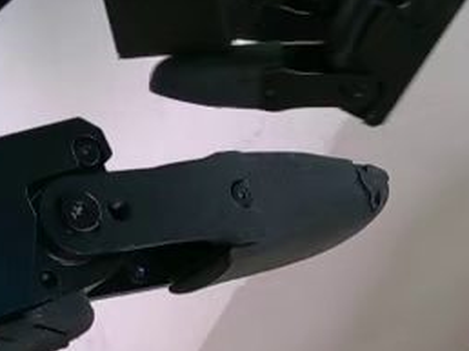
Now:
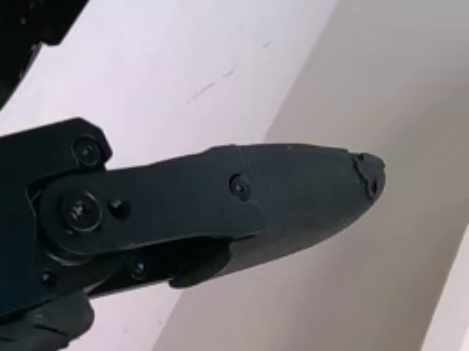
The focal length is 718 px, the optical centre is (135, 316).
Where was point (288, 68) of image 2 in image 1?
[324, 130]
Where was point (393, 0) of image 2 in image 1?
[432, 72]
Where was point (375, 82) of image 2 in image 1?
[410, 149]
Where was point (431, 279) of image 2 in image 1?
[456, 347]
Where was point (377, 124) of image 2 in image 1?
[409, 190]
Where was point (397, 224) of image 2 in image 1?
[424, 290]
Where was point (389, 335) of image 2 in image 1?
out of view
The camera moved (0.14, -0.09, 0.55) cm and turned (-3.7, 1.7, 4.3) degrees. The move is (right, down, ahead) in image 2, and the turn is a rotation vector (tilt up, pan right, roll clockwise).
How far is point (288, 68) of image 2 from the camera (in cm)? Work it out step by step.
In image 1: (324, 130)
Lens distortion: small
With the camera's turn undone = (324, 130) rotated by (3.7, -1.7, -4.3) degrees = (289, 68)
Disparity in x = 289 - 288 = 1 px, too small to triangulate
Depth: about 79.3 cm
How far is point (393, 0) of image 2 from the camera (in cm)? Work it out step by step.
In image 1: (432, 72)
Lens distortion: small
With the camera's turn undone = (432, 72) rotated by (3.7, -1.7, -4.3) degrees = (393, 1)
Disparity in y = 1 - 0 = 1 px, too small to triangulate
Depth: about 109.6 cm
